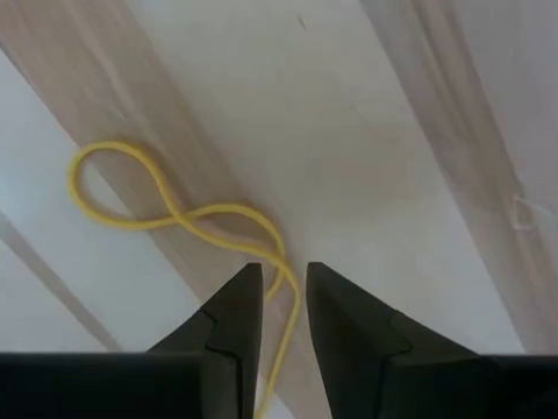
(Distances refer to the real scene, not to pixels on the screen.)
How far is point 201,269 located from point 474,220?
0.092 metres

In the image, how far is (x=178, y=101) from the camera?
0.358 feet

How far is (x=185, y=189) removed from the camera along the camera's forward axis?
0.119 m

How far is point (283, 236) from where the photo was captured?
0.127 metres

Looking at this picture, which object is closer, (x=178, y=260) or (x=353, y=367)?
(x=353, y=367)

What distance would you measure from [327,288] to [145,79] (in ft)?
0.251

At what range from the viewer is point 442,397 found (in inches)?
1.83

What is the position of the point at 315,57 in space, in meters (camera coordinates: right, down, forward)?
(0.010, -0.043, 0.107)

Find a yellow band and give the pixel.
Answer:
[177, 214]

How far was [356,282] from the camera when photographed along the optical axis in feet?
0.440

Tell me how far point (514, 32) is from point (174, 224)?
0.371ft

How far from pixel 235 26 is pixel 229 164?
0.128ft

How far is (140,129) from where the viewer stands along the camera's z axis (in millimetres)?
111

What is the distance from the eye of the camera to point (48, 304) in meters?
0.132

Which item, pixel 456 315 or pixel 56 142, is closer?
pixel 56 142

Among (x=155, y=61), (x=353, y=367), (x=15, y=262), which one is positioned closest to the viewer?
(x=353, y=367)

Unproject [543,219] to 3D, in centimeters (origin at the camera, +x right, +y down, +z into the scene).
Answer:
(8.6, 0.3, 12.9)

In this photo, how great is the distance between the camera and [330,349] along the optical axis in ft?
0.279
